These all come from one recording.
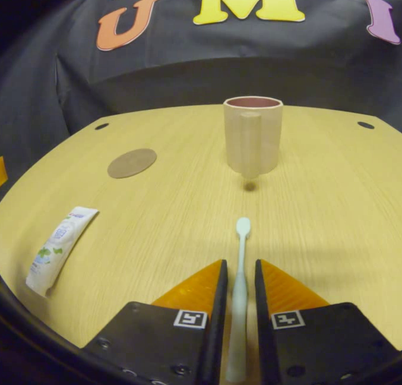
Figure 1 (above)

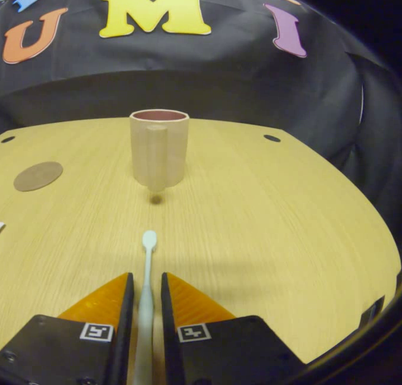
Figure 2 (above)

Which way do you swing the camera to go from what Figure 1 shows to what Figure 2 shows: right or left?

right

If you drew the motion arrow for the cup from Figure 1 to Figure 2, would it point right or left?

left

